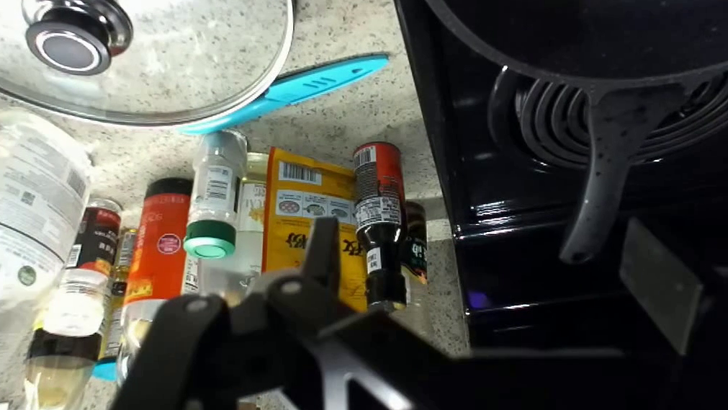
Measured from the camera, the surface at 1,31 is 38.1 cm away.
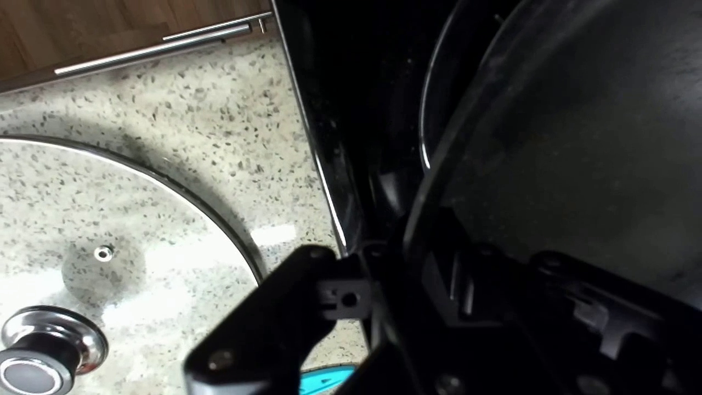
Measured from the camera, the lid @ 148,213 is 25.6 cm away.
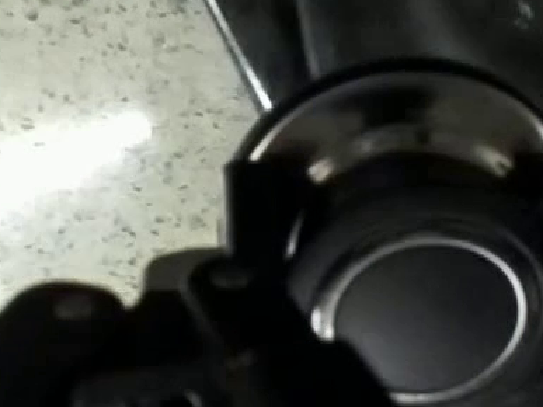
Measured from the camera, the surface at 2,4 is 32.4 cm away.
